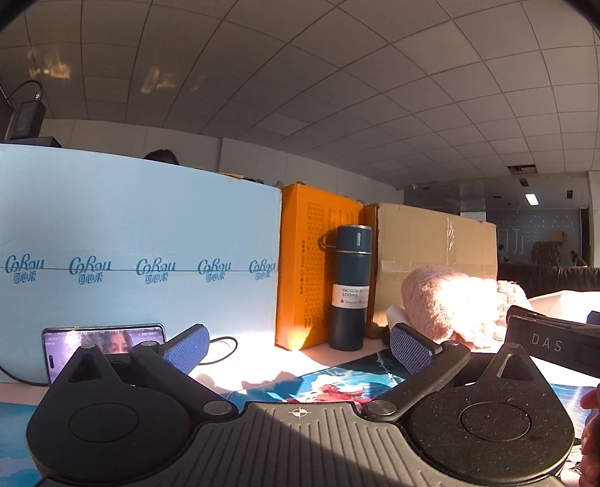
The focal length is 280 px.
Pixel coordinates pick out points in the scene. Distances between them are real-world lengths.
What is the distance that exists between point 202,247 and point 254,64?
2.575 meters

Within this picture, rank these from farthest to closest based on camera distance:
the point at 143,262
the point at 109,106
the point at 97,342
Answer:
the point at 109,106, the point at 143,262, the point at 97,342

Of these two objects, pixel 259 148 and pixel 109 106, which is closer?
pixel 109 106

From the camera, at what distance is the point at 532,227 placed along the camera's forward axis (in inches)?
201.06

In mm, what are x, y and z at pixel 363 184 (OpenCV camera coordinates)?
(1308, -1532, 5597)

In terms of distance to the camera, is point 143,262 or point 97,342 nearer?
point 97,342

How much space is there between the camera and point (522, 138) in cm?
263.6

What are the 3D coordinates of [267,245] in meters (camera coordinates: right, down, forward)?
(-0.054, -0.020, 0.443)

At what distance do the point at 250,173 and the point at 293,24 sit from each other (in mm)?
2820

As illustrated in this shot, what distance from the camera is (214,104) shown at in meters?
2.919

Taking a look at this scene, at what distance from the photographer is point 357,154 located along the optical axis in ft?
14.643

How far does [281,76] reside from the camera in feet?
7.764

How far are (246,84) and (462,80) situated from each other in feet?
7.279

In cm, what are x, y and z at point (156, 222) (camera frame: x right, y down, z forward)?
(-17.8, -4.4, 30.9)

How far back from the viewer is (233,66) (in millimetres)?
2156

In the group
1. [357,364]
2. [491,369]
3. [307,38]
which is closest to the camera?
[491,369]

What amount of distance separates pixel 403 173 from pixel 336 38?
3877 millimetres

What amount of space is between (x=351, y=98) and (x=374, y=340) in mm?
2965

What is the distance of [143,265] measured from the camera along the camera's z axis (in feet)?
0.977

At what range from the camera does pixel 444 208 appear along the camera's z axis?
6.053 meters

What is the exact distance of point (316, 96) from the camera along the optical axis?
273.9 cm

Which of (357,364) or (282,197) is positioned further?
(282,197)

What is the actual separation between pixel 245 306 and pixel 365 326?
9.89 inches
